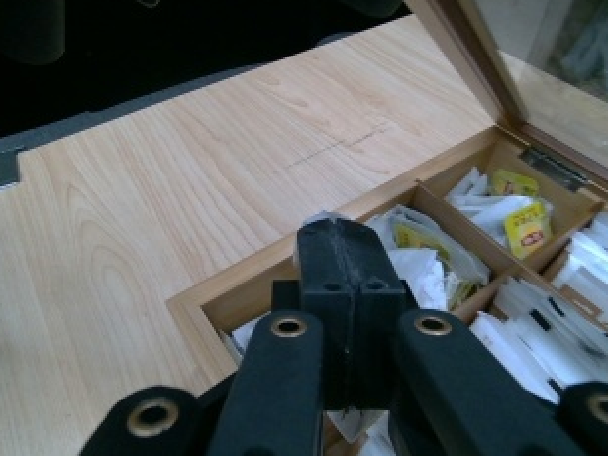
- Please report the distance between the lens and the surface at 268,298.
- 22.0 centimeters
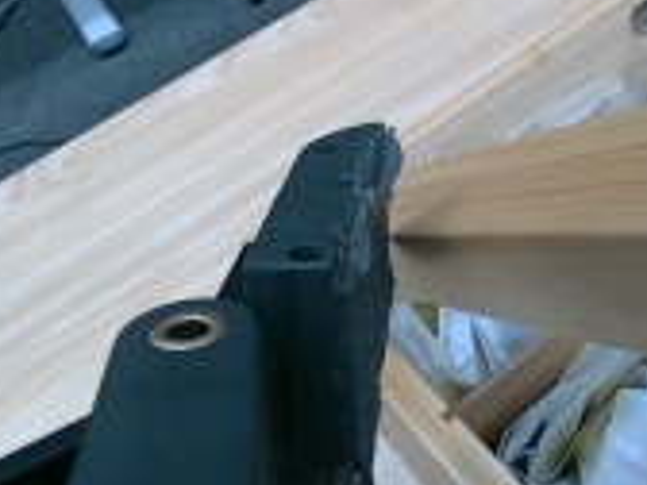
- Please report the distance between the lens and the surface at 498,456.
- 21.7 centimeters
